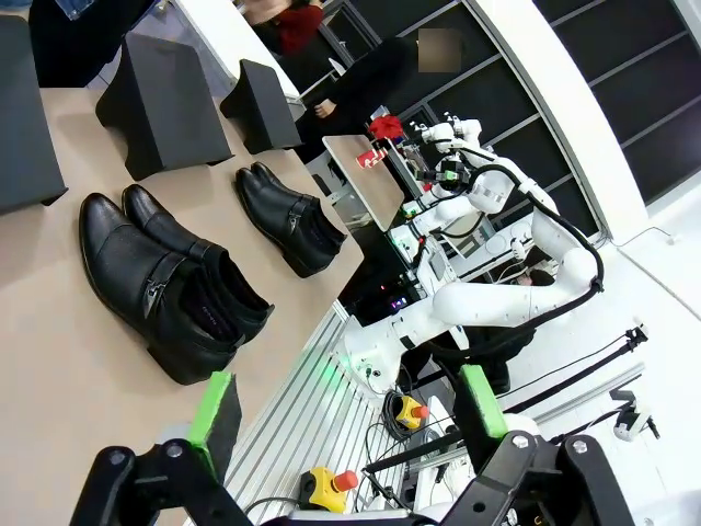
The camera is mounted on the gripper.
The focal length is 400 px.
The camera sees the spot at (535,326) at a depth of 35.0 inches.
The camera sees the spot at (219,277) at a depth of 18.6 inches.
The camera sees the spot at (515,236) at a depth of 126.4 inches.
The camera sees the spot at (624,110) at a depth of 142.4 inches.
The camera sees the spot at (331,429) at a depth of 34.8 inches.
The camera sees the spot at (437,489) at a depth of 40.1 inches.
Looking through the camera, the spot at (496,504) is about 3.0 inches away.
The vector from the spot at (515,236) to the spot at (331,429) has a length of 111.3 inches.
